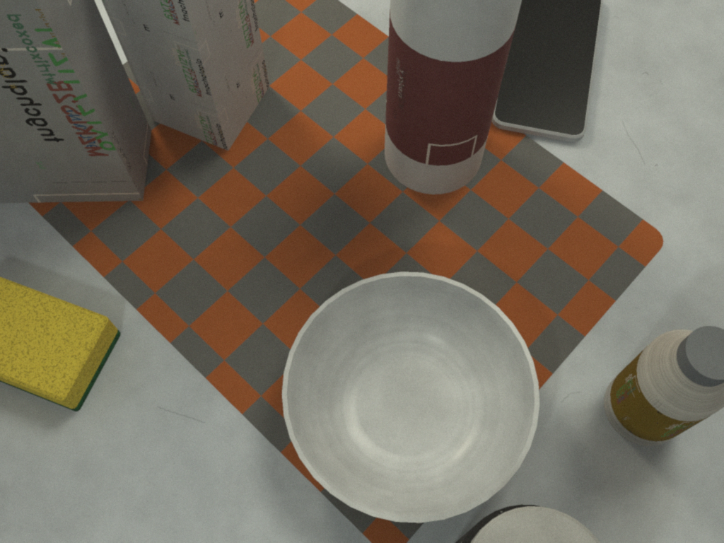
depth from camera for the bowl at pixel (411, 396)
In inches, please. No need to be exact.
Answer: 20
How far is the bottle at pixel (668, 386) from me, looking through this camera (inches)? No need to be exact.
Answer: 17
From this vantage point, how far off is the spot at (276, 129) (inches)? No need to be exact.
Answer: 24
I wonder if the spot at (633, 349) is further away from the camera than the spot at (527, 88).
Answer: no
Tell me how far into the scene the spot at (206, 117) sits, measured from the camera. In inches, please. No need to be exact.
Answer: 22
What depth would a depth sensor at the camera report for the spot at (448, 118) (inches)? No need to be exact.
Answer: 19
